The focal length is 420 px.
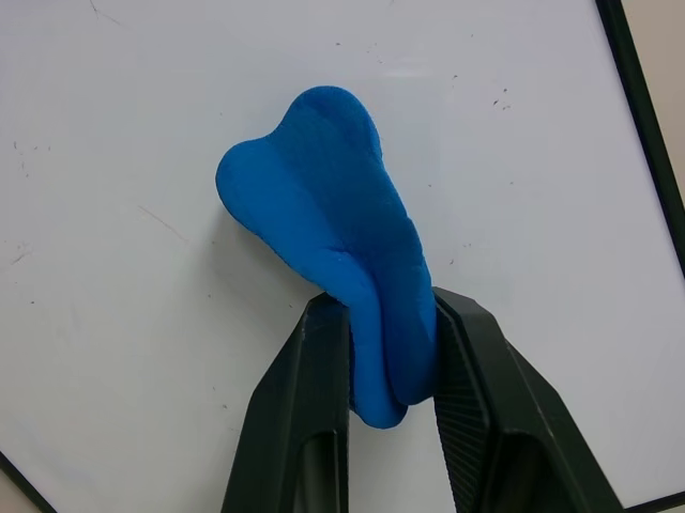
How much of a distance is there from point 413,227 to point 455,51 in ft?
0.17

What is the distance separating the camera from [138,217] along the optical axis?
4.50 inches

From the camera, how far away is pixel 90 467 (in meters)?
0.13

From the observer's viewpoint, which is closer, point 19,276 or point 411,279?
point 411,279

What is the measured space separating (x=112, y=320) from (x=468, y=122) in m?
0.11

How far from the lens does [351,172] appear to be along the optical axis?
0.09m

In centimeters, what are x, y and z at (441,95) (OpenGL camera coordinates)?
(2.7, 4.1, -10.7)

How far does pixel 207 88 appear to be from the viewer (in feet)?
0.36

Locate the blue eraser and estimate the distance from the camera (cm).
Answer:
(331,234), 9.4 cm

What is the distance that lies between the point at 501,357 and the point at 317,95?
0.218 ft

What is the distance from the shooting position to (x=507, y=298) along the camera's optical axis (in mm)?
115

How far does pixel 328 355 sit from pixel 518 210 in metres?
0.07

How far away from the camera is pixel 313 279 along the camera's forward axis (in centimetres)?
9.3

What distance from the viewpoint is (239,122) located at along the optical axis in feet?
0.36

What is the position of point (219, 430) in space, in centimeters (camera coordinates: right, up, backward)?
(-3.4, -5.1, -12.2)

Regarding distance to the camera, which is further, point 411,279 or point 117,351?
point 117,351

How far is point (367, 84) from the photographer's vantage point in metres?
0.11
